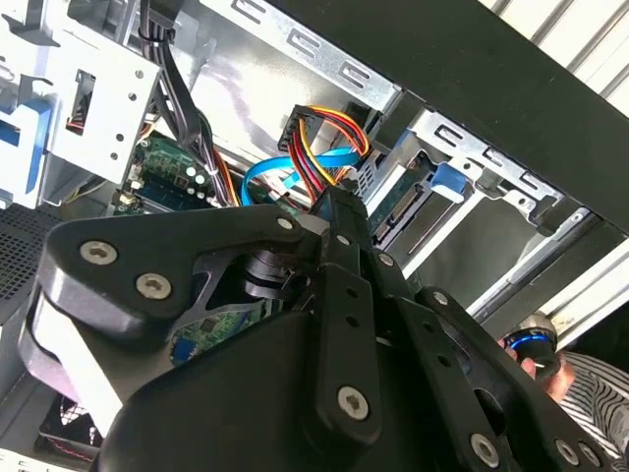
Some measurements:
> Which is the more distant of the drive at (x=402, y=205) and the spot at (x=103, y=196)?
The spot at (x=103, y=196) is farther.
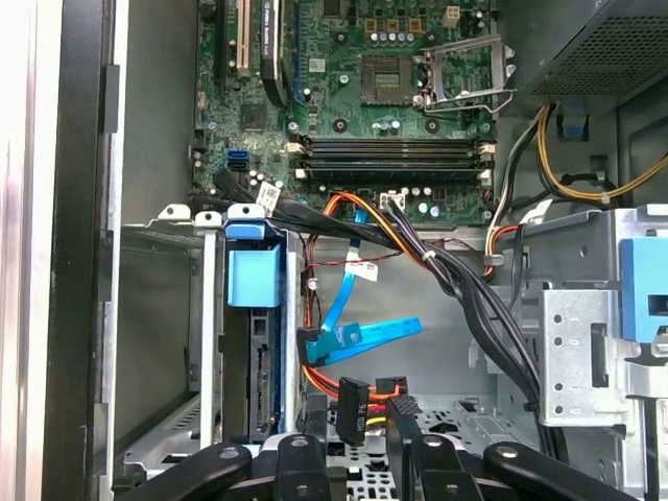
> Which is the more distant of the spot at (x=16, y=74) and the spot at (x=545, y=330)?
The spot at (x=16, y=74) is farther.
